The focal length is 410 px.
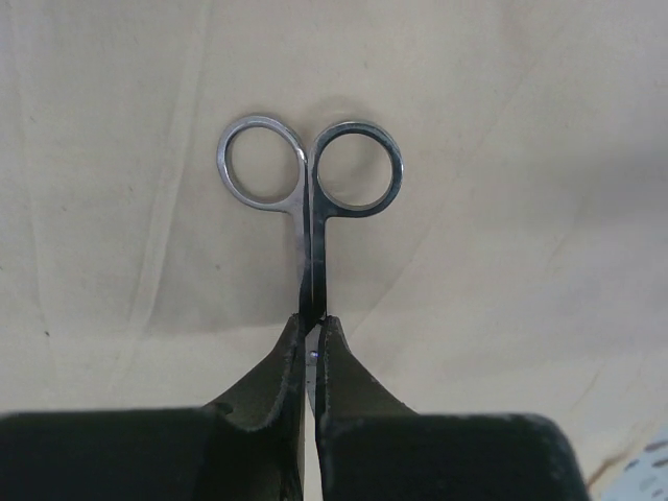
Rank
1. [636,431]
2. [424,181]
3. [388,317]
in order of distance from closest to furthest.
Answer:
[424,181] → [388,317] → [636,431]

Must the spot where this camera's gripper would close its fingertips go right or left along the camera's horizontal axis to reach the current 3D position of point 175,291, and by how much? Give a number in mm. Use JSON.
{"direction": "left", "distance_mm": 48}

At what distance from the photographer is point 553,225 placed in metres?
0.149

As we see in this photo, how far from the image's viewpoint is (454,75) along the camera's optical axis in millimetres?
114

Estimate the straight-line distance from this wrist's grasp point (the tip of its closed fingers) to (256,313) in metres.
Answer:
0.023

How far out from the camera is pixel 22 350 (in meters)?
0.143

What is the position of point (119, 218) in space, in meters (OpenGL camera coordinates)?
(-0.067, 0.011, -0.122)

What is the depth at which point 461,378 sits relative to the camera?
0.191 meters

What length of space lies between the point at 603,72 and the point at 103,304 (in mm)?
175

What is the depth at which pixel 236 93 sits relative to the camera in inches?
4.23

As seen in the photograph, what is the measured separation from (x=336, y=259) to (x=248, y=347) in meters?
0.052

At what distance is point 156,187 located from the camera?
11.8cm

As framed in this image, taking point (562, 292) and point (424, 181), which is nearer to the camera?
point (424, 181)

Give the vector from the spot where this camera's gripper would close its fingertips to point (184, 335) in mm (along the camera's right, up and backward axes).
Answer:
(-50, -6, -3)

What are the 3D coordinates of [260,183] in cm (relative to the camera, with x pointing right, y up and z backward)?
(-2.4, 2.1, -12.3)

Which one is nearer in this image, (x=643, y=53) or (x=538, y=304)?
(x=643, y=53)

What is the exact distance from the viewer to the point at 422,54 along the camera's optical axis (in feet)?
0.359

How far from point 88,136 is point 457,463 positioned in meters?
0.118

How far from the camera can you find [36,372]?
150 millimetres

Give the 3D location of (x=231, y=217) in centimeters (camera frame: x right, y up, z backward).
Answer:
(-3.4, 1.1, -12.7)

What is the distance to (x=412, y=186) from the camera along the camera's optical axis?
0.131 metres

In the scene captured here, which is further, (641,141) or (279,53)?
(641,141)

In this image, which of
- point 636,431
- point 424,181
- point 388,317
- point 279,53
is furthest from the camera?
point 636,431

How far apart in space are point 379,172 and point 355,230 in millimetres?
21

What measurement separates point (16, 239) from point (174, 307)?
0.165 ft

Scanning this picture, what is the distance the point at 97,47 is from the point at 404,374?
0.160 m

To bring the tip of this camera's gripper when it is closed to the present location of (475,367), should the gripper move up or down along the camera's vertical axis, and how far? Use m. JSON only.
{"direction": "down", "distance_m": 0.028}
